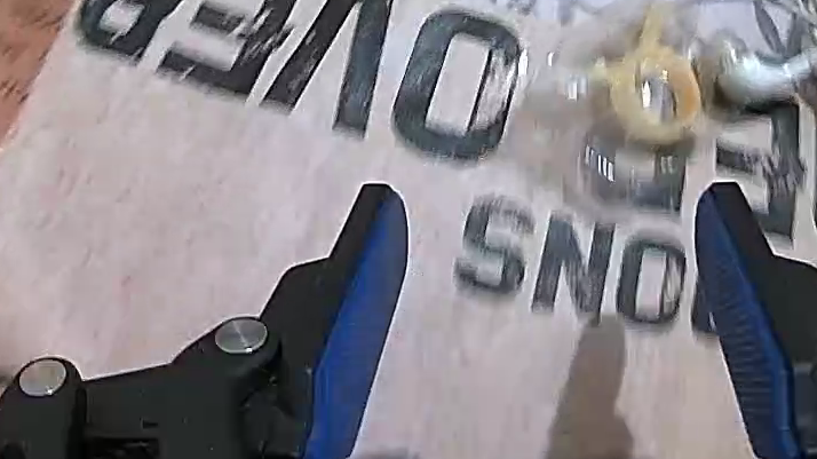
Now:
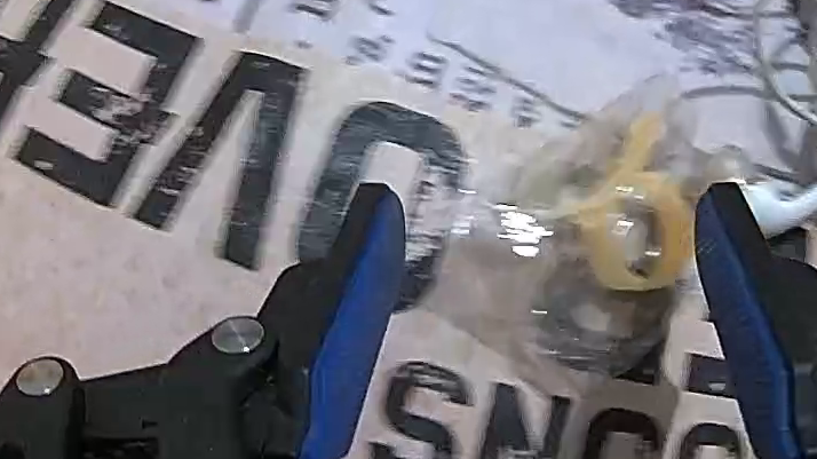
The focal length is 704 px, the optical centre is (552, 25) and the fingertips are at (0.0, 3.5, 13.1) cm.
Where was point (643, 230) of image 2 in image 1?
[662, 96]
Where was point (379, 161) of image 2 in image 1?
[454, 55]
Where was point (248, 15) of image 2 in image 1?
out of view
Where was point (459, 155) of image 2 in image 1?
[516, 45]
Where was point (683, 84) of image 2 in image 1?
out of view
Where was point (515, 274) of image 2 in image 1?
[563, 130]
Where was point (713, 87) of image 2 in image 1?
out of view
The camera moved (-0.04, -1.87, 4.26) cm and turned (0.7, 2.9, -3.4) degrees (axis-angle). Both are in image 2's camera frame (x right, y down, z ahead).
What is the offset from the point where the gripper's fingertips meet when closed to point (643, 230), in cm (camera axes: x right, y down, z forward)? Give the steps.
Same point in image 1: (662, 96)
Lens distortion: small
With the camera's turn undone = (662, 96) rotated by (-0.7, -2.9, 3.4) degrees = (621, 110)
Disparity in y = 110 − 230 = -120 px
Pixels from centre = 110 − 25 = 85 px
Depth = (focal length × move down − pixels from centre × move ahead) ÷ disparity = (704 × (-1.87) − 85 × 4.26) ÷ (-120) = (-1316.48 − 362.1) ÷ (-120) = -1678.58 ÷ (-120) = 14.0 cm
Right of the camera ≈ 1.9 cm
Down from the camera ≈ 4.2 cm
From the fingertips = (right, down, depth) − fingertips = (1.9, 4.2, 14.0) − (0.0, 3.5, 13.1) = (1.9, 0.7, 0.9) cm
If I closed now, would that point be between the fingertips? maybe
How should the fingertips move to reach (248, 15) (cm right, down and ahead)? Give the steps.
Same point in image 1: out of view, so can't triangulate
Depth by eye ≈ 13.7 cm
Right of the camera ≈ -6.3 cm
Down from the camera ≈ -0.2 cm
From the fingertips = (right, down, depth) − fingertips = (-6.3, -0.2, 13.7) − (0.0, 3.5, 13.1) = (-6.3, -3.7, 0.6) cm
If I closed now, would that point be between the fingertips? no
